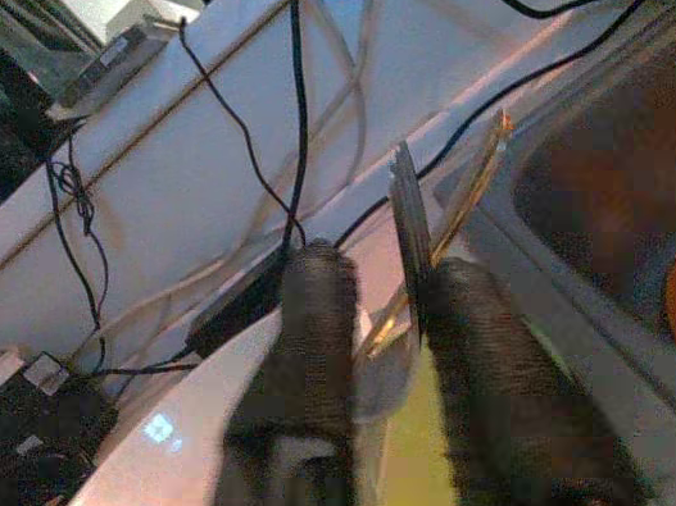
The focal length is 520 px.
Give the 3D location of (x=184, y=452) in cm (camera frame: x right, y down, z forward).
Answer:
(-6.9, 9.0, 23.6)

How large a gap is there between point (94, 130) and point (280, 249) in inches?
7.80

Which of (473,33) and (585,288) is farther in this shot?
(473,33)

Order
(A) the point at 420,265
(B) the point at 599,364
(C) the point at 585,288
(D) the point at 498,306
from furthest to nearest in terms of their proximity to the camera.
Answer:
1. (C) the point at 585,288
2. (B) the point at 599,364
3. (A) the point at 420,265
4. (D) the point at 498,306

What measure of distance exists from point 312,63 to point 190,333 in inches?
10.94

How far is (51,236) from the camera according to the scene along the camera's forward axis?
20.46 inches

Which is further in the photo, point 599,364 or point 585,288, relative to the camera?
point 585,288

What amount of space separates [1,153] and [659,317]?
0.63 metres

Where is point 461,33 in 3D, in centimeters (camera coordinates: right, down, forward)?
(10.8, -19.2, 45.2)

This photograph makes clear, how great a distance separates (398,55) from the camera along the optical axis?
45.7cm

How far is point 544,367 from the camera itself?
0.211 ft

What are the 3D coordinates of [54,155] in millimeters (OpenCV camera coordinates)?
(-257, -89, 477)

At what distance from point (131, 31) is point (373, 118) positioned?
213mm

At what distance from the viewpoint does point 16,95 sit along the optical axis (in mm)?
522

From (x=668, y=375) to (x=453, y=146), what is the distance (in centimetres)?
34.8

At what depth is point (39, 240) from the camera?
0.52 metres

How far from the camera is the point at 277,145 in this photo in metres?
0.48

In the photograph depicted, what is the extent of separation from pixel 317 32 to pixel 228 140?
0.402 feet

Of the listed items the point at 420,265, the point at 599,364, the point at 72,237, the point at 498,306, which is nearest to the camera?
the point at 498,306

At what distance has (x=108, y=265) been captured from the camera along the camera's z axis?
0.53 m

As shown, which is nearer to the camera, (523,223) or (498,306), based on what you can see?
(498,306)

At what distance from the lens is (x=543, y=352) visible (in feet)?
0.22

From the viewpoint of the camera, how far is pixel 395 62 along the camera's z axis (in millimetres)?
459
